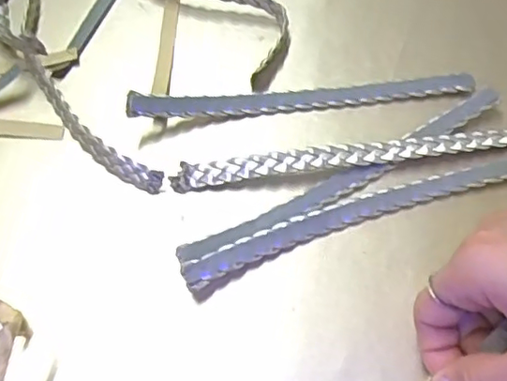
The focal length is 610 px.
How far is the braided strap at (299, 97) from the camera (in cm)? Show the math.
Edge pixels: (126, 108), (475, 89)
True size: about 18.8 cm
Size in the image = sqrt((475 - 126)^2 + (108 - 89)^2) = 350 px
Depth = focal length * true size / size in the image = 610 * 18.8 / 350 = 32.8 cm
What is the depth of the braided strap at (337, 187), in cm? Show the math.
Edge pixels: (179, 265), (498, 97)
True size: about 18.4 cm
Size in the image = sqrt((498 - 179)^2 + (265 - 97)^2) = 361 px
Depth = focal length * true size / size in the image = 610 * 18.4 / 361 = 31.1 cm
